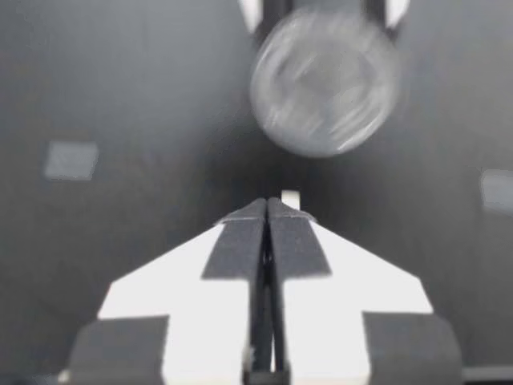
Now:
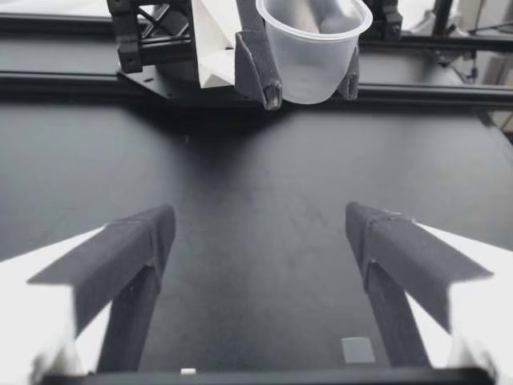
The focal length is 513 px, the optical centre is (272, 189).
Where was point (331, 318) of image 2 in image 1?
[470, 145]
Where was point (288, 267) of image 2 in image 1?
[417, 73]
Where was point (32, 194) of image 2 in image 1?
out of view
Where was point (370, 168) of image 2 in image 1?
out of view
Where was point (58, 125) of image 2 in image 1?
out of view
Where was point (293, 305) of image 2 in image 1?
[422, 124]
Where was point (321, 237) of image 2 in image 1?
[461, 36]
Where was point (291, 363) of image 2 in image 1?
[416, 199]
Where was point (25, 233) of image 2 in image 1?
[80, 0]
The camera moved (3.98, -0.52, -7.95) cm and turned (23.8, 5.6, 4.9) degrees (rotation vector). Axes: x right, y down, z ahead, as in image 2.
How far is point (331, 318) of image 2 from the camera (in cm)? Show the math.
Match in image 1: (470, 145)
Lens distortion: small
With the camera's turn undone = (470, 145) rotated by (-23.8, -5.6, -4.9) degrees = (426, 347)
Disparity in x = 426 - 331 = 95 px
Pixels from centre = 426 - 272 = 154 px
Depth = (focal length * move right - pixels from centre * move ahead) / disparity = (513 * 3.98 - 154 * (-7.95)) / 95 = (2041.74 - (-1224.3)) / 95 = 3266.04 / 95 = 34.4 cm
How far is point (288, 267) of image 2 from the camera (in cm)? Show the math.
Match in image 1: (417, 73)
Lens distortion: small
With the camera's turn undone = (417, 73) rotated by (-23.8, -5.6, -4.9) degrees = (361, 280)
Disparity in x = 361 - 288 = 73 px
Pixels from centre = 361 - 272 = 89 px
Depth = (focal length * move right - pixels from centre * move ahead) / disparity = (513 * 3.98 - 89 * (-7.95)) / 73 = (2041.74 - (-707.55)) / 73 = 2749.29 / 73 = 37.7 cm
